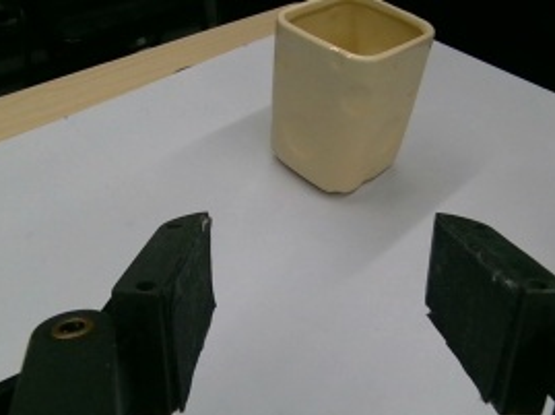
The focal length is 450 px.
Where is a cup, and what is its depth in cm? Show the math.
Pixel: (349, 135)
Edges: (272, 91), (412, 99)
Size in pixels = √((412 - 272)² + (99 - 91)²) = 140 px
Actual size ≈ 9.5 cm
Distance from the camera = focal length · actual size / size in pixels = 450 · 9.5 / 140 = 30.5 cm
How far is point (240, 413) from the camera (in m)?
0.227
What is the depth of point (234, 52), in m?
0.466
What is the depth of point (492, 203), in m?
0.343
